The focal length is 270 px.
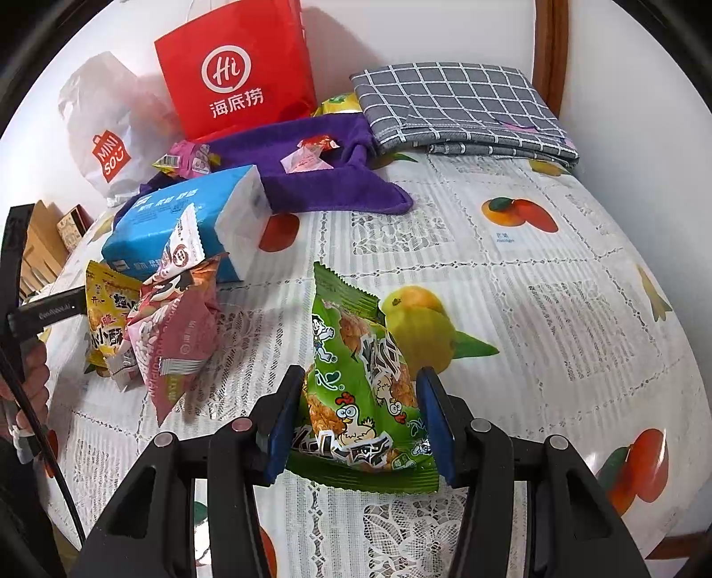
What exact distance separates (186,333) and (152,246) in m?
0.10

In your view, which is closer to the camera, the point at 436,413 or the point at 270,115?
the point at 436,413

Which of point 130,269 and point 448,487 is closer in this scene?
point 448,487

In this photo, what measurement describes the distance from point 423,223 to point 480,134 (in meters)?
0.19

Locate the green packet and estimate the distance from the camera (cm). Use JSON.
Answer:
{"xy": [356, 378], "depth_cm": 8.8}

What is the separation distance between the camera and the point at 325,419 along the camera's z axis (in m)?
0.08

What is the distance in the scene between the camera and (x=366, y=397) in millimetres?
88

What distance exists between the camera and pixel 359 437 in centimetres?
8.4

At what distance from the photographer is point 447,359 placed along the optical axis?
14.4 centimetres

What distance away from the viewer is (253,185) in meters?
0.20

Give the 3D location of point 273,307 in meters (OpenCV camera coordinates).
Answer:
(-0.058, 0.003, 0.178)

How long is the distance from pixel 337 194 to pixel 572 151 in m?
0.39

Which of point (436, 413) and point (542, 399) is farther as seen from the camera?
point (542, 399)

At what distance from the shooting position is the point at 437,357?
0.479 ft

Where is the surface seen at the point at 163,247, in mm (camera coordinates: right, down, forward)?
(-150, -42, 167)

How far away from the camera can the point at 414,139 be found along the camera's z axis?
276 mm

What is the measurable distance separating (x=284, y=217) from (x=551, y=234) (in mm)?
246

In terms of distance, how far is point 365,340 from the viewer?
0.321ft
